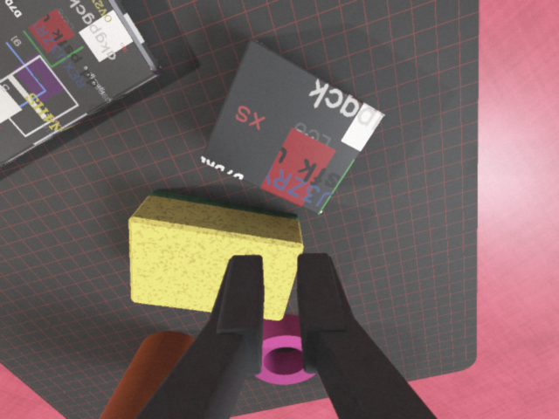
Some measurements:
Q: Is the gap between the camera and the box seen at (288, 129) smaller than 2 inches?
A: no
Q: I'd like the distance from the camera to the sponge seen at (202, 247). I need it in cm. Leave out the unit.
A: 15.4
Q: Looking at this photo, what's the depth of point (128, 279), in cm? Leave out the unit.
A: 20.6
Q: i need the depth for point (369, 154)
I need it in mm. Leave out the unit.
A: 168
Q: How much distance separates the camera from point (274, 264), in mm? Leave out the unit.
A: 160
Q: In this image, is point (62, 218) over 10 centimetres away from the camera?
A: yes
